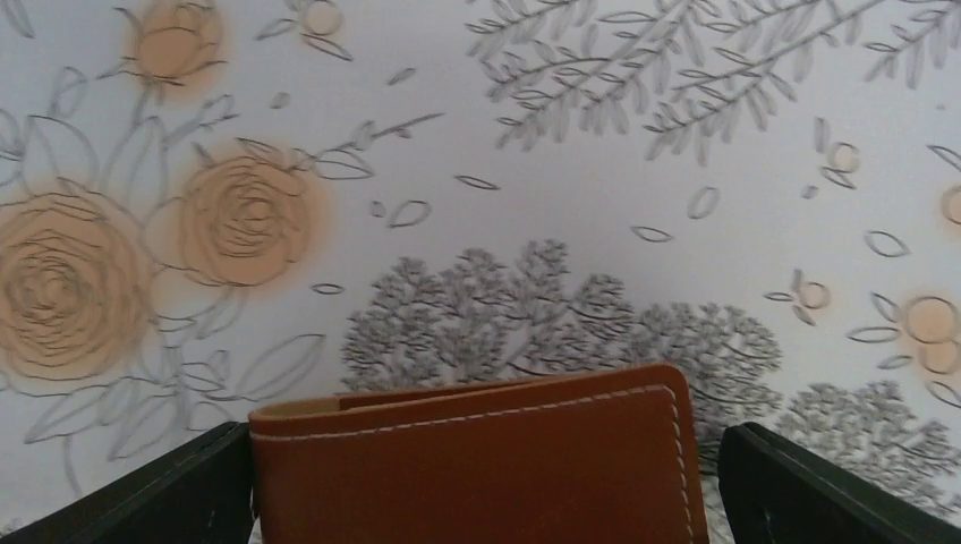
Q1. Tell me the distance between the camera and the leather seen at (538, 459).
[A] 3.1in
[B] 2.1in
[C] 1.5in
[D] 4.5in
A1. A

